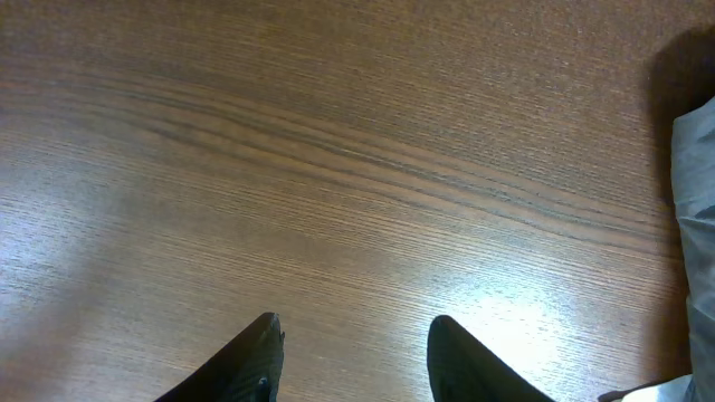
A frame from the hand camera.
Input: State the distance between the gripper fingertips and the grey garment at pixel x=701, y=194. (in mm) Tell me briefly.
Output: It's 232 millimeters.
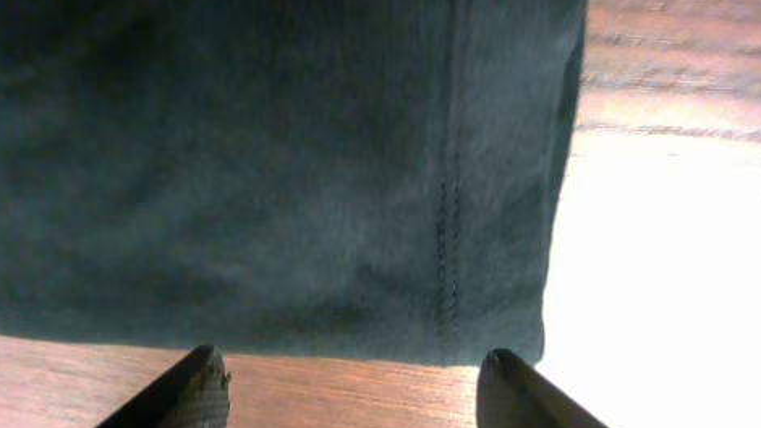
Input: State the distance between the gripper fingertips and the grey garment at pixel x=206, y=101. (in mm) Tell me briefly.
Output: It's 75 millimeters.
